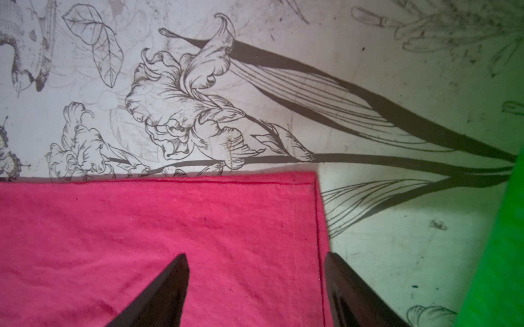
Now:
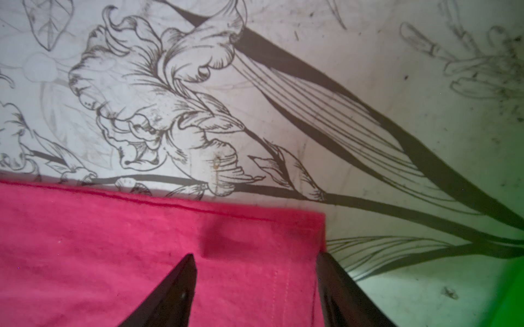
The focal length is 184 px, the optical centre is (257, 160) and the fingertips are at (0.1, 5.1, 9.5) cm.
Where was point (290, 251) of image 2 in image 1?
[292, 206]
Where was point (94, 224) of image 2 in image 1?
[152, 203]
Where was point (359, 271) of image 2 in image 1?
[353, 215]
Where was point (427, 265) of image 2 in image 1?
[412, 202]
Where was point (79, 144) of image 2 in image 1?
[136, 147]
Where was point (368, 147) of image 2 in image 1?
[342, 111]
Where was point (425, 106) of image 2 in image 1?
[384, 68]
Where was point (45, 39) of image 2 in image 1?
[109, 80]
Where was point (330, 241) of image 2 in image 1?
[324, 192]
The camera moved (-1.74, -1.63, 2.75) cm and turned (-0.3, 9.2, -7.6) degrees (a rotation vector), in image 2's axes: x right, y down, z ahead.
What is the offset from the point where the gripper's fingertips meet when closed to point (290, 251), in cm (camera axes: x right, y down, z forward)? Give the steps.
Match in image 1: (292, 206)
Lens distortion: small
Corrected for the turn = (292, 206) rotated by (0.3, -9.2, 7.6) degrees = (256, 207)
Parallax in y = 207 - 251 = -44 px
Pixels from centre = 207 - 160 = 47 px
Depth = (focal length * move down - pixels from centre * move ahead) / parallax = (184 * (-1.63) - 47 * 2.75) / (-44) = (-299.92 - 129.25) / (-44) = -429.17 / (-44) = 9.8 cm
Right of the camera ≈ 1.7 cm
Down from the camera ≈ 4.5 cm
Offset = (right, down, depth) - fingertips = (1.7, 4.5, 9.8) - (0.1, 5.1, 9.5) = (1.6, -0.6, 0.3) cm
Would the fingertips close on that exact spot? yes
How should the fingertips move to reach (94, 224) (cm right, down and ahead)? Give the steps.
Match in image 1: (152, 203)
Lens distortion: small
Corrected for the turn = (152, 203) rotated by (0.3, -9.2, 7.6) degrees = (103, 189)
Parallax in y = 189 - 224 = -35 px
Pixels from centre = 189 - 160 = 29 px
Depth = (focal length * move down - pixels from centre * move ahead) / parallax = (184 * (-1.63) - 29 * 2.75) / (-35) = (-299.92 - 79.75) / (-35) = -379.67 / (-35) = 10.8 cm
Right of the camera ≈ -9.6 cm
Down from the camera ≈ 3.5 cm
Offset = (right, down, depth) - fingertips = (-9.6, 3.5, 10.8) - (0.1, 5.1, 9.5) = (-9.7, -1.6, 1.3) cm
Would the fingertips close on that exact spot? no
